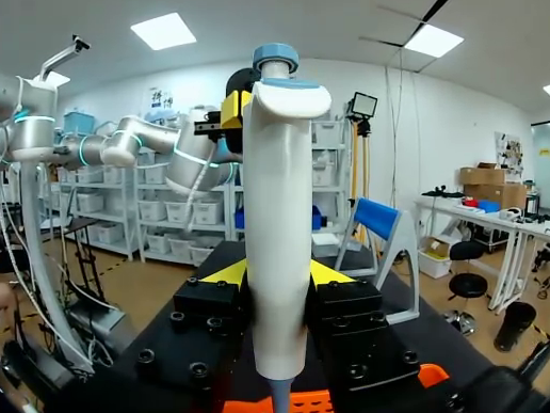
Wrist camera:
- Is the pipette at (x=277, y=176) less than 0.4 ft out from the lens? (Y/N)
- Y
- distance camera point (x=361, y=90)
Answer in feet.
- Depth: 8.2 ft.
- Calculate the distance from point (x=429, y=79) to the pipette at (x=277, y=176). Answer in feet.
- Estimated: 12.5 ft.
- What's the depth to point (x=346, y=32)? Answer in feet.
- Roughly 5.9 ft.
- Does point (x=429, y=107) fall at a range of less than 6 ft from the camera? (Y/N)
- N
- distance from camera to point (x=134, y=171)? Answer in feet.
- It's 7.5 ft away.
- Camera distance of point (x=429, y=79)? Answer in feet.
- Approximately 7.9 ft.
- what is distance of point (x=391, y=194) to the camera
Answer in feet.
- It's 8.8 ft away.
